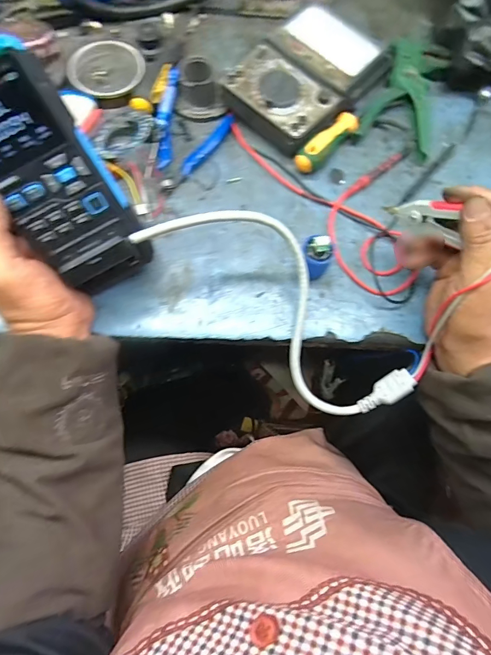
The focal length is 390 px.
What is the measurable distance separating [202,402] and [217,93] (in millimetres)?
778

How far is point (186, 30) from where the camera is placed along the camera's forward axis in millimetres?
488

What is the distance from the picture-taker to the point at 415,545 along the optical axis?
0.889 ft

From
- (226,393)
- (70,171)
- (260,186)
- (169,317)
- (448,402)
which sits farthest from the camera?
(226,393)

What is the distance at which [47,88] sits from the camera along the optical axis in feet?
0.896

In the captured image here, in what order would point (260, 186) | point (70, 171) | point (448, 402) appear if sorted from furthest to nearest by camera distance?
point (260, 186), point (448, 402), point (70, 171)

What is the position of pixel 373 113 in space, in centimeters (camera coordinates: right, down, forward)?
(14.4, -24.1, 44.3)

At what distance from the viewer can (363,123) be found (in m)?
0.439

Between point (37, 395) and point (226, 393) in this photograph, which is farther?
point (226, 393)

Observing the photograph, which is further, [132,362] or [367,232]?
[132,362]

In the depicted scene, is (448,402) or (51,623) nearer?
(51,623)

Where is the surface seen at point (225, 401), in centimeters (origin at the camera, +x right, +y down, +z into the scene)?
(-5.5, 20.2, 108.3)

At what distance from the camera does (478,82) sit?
45.6cm

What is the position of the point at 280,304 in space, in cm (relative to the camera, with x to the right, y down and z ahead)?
(3.4, -2.3, 39.0)

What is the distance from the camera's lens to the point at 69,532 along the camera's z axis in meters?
0.285

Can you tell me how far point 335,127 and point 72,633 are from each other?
1.656 feet

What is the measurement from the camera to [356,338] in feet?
1.247

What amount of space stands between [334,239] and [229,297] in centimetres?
12.6

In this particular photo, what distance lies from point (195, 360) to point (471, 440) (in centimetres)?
84.5

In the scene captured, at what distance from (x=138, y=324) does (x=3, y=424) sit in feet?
0.449

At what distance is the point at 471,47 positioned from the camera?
0.431 metres

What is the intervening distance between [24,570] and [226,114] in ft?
1.514

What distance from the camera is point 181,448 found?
1023mm
